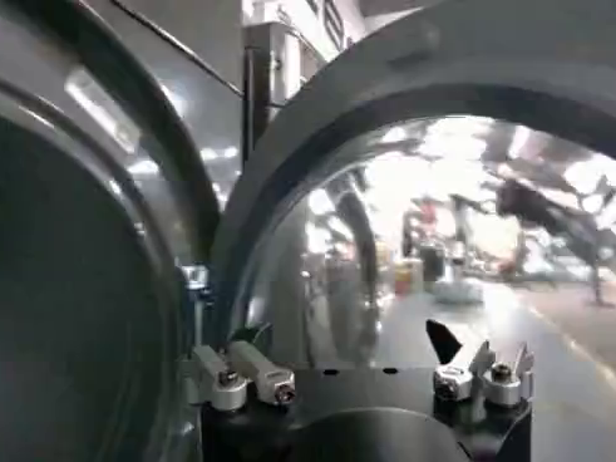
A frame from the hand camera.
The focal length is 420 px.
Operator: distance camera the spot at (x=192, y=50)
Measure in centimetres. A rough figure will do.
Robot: Close to 44 centimetres.
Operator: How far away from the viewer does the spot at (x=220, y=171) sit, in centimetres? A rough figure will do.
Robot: The depth is 50 centimetres.
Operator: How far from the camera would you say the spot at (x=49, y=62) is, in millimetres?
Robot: Its depth is about 293 millimetres.
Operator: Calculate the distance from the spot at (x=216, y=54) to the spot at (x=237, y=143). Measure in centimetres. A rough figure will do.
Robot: About 11 centimetres, straight-line.
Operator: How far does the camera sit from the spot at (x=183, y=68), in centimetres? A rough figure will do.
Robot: Around 42 centimetres.
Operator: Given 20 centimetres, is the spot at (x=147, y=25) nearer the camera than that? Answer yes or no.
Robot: no
